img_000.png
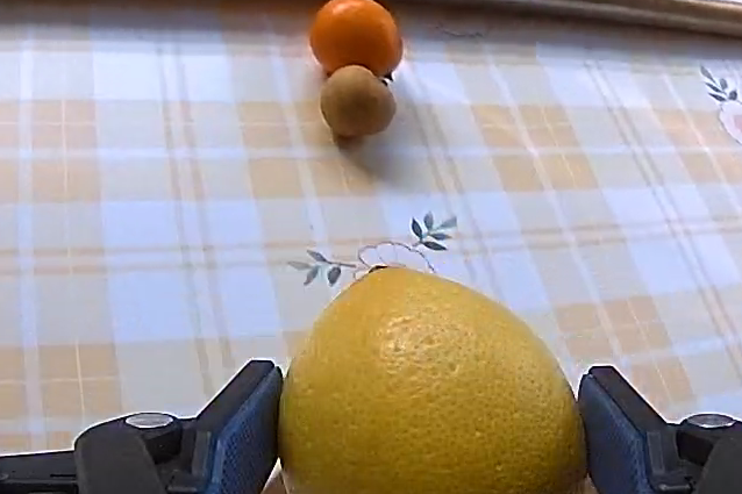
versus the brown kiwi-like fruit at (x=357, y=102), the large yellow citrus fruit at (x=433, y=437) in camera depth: closer
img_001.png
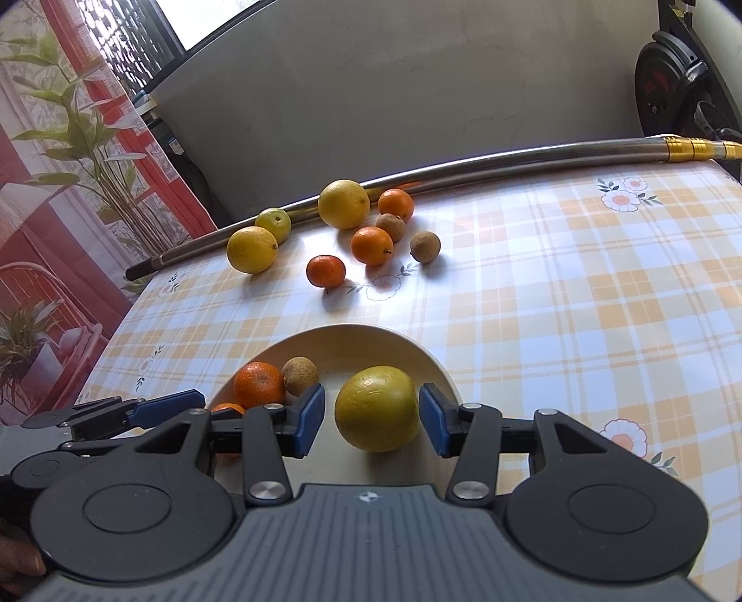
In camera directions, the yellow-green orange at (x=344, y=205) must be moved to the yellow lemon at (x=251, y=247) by 11cm left, 4cm down and 2cm forward.
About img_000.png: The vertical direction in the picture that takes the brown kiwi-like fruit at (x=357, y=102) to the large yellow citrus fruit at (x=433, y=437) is down.
